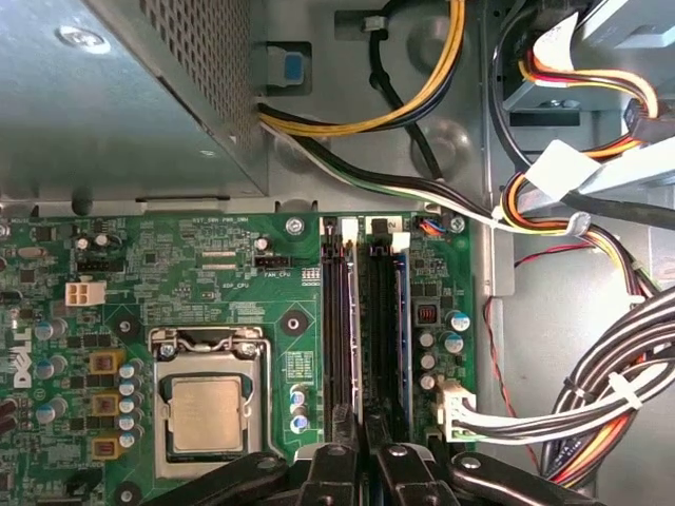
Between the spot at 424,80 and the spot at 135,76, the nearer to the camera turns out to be the spot at 135,76.
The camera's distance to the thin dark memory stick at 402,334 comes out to 169 millimetres.
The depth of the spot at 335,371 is 173 millimetres.
